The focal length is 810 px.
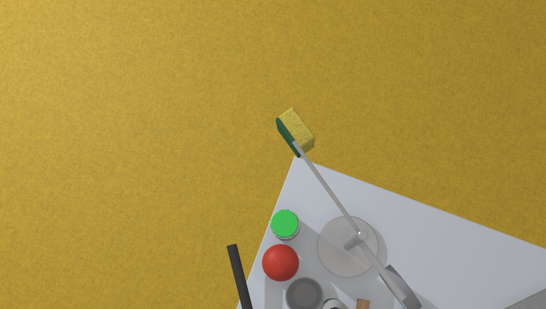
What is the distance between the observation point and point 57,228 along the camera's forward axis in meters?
2.43

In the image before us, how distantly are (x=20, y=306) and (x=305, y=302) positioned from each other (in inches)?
41.52

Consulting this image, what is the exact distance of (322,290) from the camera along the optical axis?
164.4 centimetres

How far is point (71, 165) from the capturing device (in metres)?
2.45

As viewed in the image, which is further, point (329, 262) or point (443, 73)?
point (443, 73)

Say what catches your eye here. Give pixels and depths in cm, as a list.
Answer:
- sponge [295,131]: 130.7 cm
- jar [284,224]: 165.1 cm
- cup [304,293]: 174.9 cm

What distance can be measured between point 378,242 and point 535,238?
2.681ft

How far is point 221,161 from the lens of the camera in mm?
2436

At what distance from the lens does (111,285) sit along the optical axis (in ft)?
7.86

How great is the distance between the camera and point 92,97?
2482mm

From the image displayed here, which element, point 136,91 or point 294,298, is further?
point 136,91

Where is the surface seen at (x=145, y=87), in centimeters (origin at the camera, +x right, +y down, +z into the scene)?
(-39.0, -20.7, 248.0)

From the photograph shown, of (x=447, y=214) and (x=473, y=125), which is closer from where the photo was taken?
(x=447, y=214)

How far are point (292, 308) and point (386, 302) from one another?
0.22 meters

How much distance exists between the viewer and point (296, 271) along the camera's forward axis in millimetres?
1717

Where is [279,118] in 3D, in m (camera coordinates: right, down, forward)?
(0.011, -0.058, 1.313)

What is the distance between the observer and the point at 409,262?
1753 mm

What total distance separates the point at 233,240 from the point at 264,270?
2.278 feet
